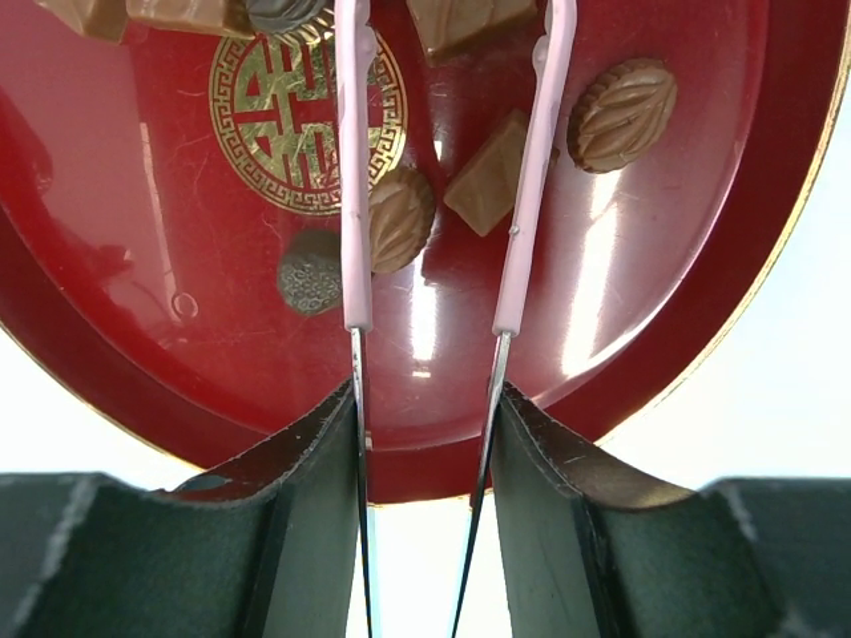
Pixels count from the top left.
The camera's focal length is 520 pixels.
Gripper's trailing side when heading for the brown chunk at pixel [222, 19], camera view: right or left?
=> Right
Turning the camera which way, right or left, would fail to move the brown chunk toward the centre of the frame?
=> Right
